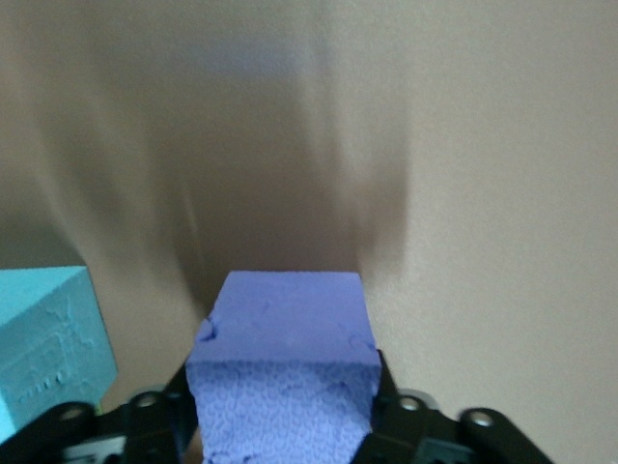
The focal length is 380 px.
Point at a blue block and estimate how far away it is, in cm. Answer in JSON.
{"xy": [284, 366], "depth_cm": 11.2}
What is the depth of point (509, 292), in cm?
17.2
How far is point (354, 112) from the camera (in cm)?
14.7
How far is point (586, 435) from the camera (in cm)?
20.0
